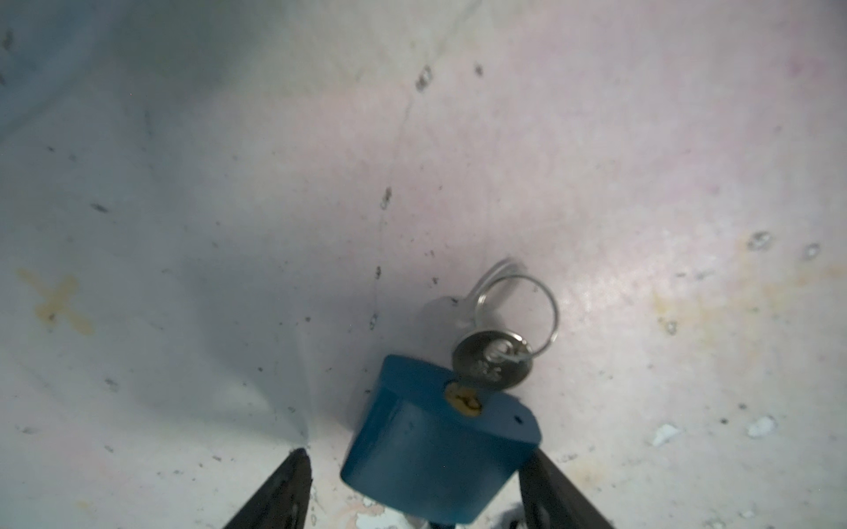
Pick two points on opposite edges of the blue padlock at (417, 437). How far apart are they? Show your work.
True size: about 4.2 cm
Edge pixels: (364, 417), (512, 474)
Size in the image = sqrt((512 - 364)^2 + (474 - 417)^2) = 159 px
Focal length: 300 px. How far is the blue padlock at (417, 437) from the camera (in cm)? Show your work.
Distance = focal length * true size / size in the image = 300 * 4.2 / 159 = 7.9 cm
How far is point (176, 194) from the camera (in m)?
0.073
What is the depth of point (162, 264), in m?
0.082
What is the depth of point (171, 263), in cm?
8.2
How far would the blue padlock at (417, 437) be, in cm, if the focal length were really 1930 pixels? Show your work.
Distance = focal length * true size / size in the image = 1930 * 4.2 / 159 = 51.0 cm
